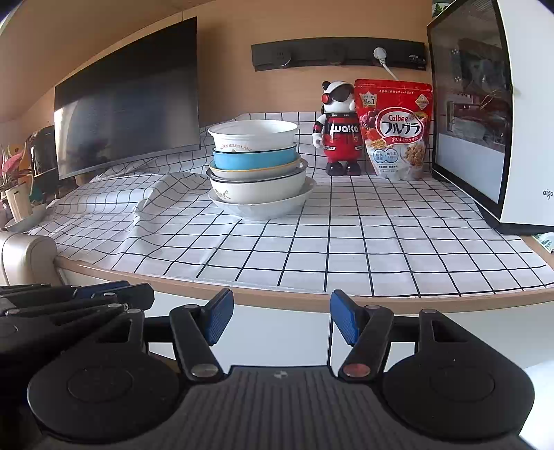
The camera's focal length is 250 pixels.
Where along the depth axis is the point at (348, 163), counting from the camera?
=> 63.4 cm
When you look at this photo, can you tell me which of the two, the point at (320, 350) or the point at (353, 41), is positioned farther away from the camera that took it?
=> The point at (353, 41)
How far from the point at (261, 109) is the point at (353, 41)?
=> 34.4 cm
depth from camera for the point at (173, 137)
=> 67.4 cm
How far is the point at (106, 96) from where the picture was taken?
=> 66.6 cm
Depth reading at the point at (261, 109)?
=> 71.1 cm
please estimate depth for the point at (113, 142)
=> 71.8 cm
